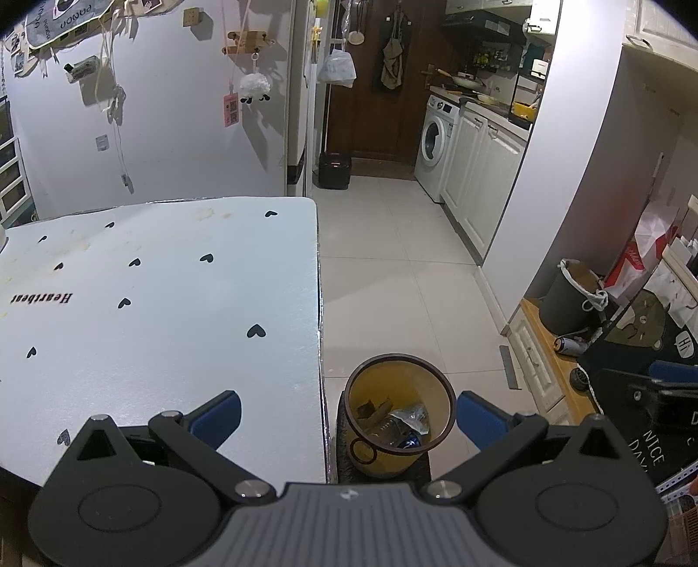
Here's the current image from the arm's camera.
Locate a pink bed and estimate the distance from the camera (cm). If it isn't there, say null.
null
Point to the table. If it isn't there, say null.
(175, 305)
